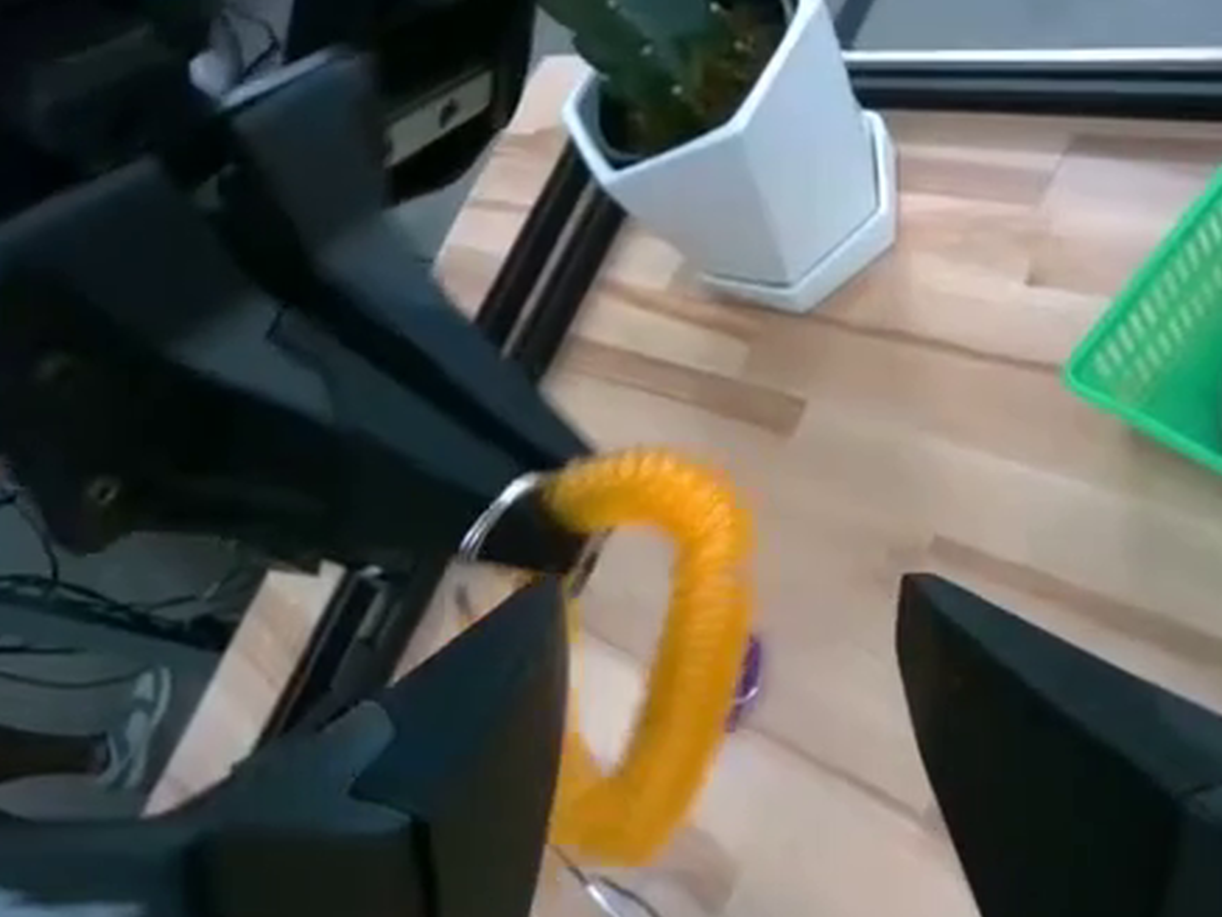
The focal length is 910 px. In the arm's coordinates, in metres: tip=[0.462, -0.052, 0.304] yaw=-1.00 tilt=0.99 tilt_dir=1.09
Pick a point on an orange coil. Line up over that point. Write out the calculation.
Orange coil: at (666, 644)
Where the gripper would land: (752, 626)
Gap right in the image ~ -0.005 m
Gap up in the image ~ -0.003 m
Image right, in the arm's axes = (cos(yaw), sin(yaw)) = (cos(-1.00), sin(-1.00)) = (0.540, -0.841)
Image up, in the arm's axes = (-sin(yaw), cos(yaw)) = (0.841, 0.540)
Move = gap right * image right + gap up * image up = -0.005 * (0.540, -0.841) + (-0.003) * (0.841, 0.540) = (-0.005, 0.003) m
Target = tip + move = (0.462, -0.052) + (-0.005, 0.003) = (0.457, -0.049) m
Length of the move = sqrt((-0.005)**2 + 0.003**2) = 0.006 m
Already lined up (within 0.02 m)? 0.006 < 0.02, so yes
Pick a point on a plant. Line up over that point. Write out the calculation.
Plant: at (736, 113)
Where the gripper would land: (752, 626)
Gap right in the image ~ -0.095 m
Gap up in the image ~ 0.285 m
Image right, in the arm's axes = (cos(yaw), sin(yaw)) = (cos(-1.00), sin(-1.00)) = (0.540, -0.841)
Image up, in the arm's axes = (-sin(yaw), cos(yaw)) = (0.841, 0.540)
Move = gap right * image right + gap up * image up = -0.095 * (0.540, -0.841) + 0.285 * (0.841, 0.540) = (0.188, 0.234) m
Target = tip + move = (0.462, -0.052) + (0.188, 0.234) = (0.650, 0.182) m
Length of the move = sqrt(0.188**2 + 0.234**2) = 0.300 m
Already lined up (within 0.02 m)? 0.300 >= 0.02, so no
